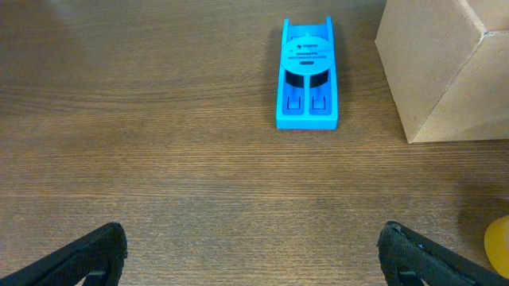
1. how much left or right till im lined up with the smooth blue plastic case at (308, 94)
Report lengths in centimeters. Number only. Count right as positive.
+4.7
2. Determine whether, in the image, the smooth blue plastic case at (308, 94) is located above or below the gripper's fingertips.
above
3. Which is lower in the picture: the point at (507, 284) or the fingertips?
the point at (507, 284)
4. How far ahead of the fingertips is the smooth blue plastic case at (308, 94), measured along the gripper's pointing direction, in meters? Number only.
0.153
